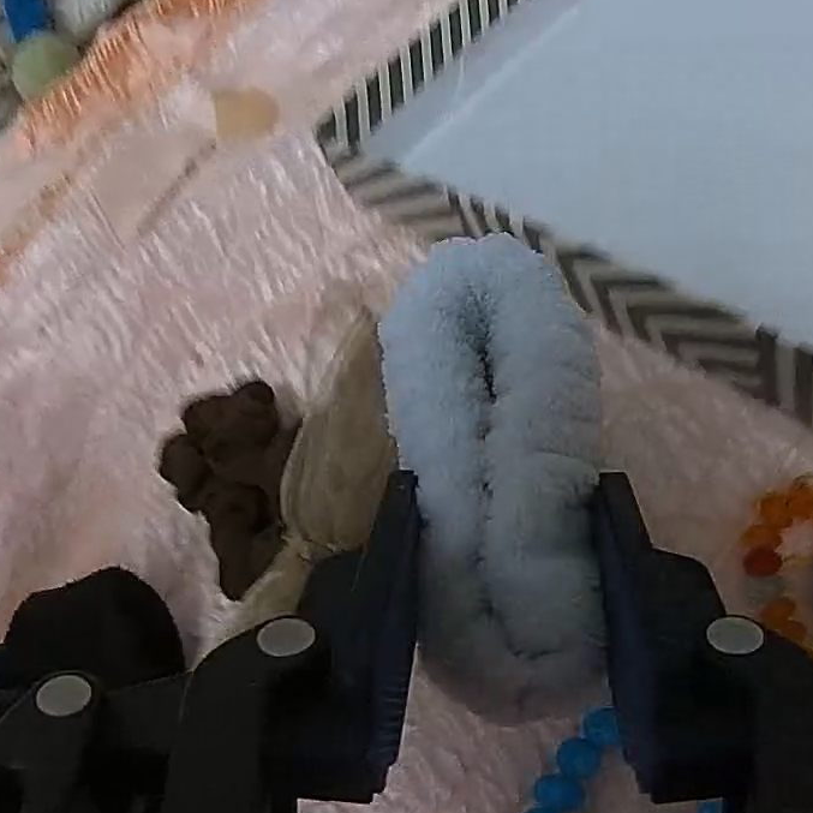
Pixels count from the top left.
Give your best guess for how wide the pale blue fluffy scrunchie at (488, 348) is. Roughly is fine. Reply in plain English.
A gripper closing on the pale blue fluffy scrunchie at (488, 348) needs an opening of about 3 cm.
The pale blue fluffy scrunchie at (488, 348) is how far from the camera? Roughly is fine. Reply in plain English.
The distance between the lens and the pale blue fluffy scrunchie at (488, 348) is 13 cm.
